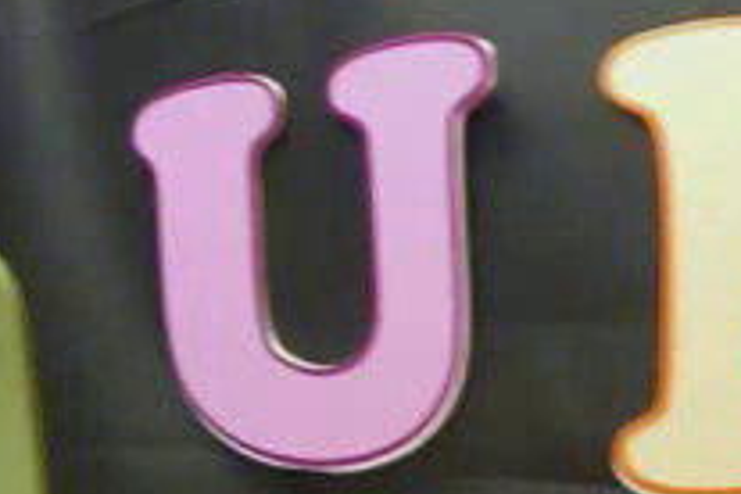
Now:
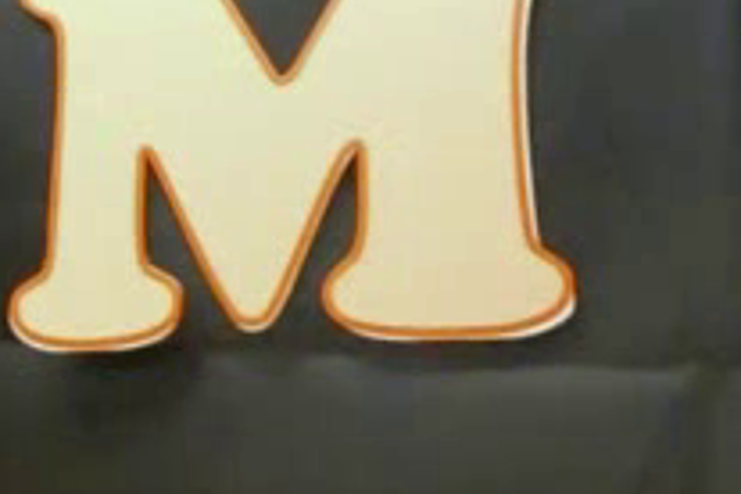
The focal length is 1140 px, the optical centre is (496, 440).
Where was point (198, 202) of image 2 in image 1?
out of view
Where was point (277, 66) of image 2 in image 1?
out of view
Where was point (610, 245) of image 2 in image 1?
out of view
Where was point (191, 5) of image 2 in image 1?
out of view
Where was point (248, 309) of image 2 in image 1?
out of view
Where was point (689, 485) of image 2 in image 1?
out of view
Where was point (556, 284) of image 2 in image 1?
out of view
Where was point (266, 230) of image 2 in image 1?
out of view
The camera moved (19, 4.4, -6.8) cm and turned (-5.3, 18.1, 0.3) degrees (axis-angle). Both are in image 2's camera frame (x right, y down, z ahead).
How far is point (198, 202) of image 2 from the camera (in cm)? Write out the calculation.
Same point in image 1: out of view, so can't triangulate
Depth by eye ≈ 70.0 cm
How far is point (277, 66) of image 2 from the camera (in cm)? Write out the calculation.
Same point in image 1: out of view, so can't triangulate
Depth by eye ≈ 68.6 cm
